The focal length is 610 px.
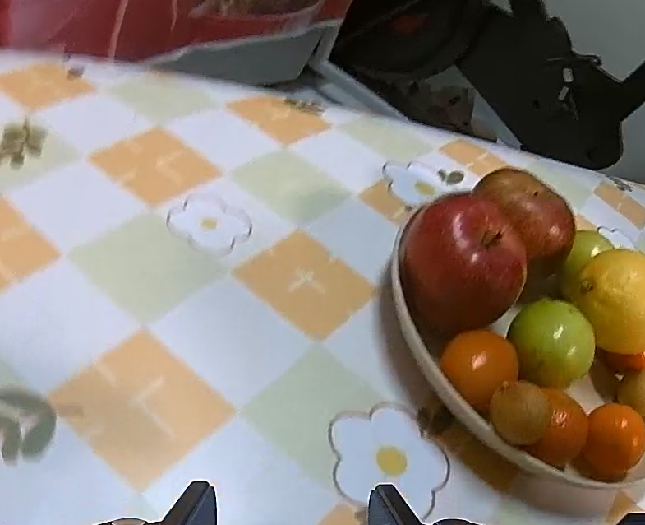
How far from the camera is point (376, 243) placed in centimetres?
34.8

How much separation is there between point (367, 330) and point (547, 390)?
0.302ft

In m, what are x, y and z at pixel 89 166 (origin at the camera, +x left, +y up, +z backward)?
(0.125, 0.055, -0.317)

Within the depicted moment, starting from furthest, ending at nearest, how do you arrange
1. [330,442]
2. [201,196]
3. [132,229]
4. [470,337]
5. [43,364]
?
1. [201,196]
2. [132,229]
3. [470,337]
4. [330,442]
5. [43,364]

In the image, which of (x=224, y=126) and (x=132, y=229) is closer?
(x=132, y=229)

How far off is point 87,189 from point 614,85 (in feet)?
3.63

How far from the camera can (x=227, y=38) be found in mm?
1061

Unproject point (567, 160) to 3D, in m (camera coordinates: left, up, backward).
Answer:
(-0.522, 0.231, -1.237)

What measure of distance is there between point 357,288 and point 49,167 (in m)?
0.18

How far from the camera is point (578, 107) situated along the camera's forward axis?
116.3 cm

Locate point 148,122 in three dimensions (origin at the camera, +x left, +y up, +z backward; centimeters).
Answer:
(10.5, 8.8, -36.1)

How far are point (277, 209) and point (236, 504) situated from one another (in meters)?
0.17

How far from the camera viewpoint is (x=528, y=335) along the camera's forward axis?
278mm

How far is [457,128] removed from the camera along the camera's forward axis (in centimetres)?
148.2

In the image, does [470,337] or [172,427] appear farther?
[470,337]

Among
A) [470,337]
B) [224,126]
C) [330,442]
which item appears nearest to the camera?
[330,442]

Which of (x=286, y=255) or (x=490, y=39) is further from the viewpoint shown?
(x=490, y=39)

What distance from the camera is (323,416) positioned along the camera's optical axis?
0.842 ft

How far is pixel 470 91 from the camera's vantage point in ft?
4.74

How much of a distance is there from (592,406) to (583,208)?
8.35 inches

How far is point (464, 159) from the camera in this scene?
1.496 feet

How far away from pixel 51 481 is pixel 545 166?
453mm

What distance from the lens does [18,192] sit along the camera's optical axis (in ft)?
0.94
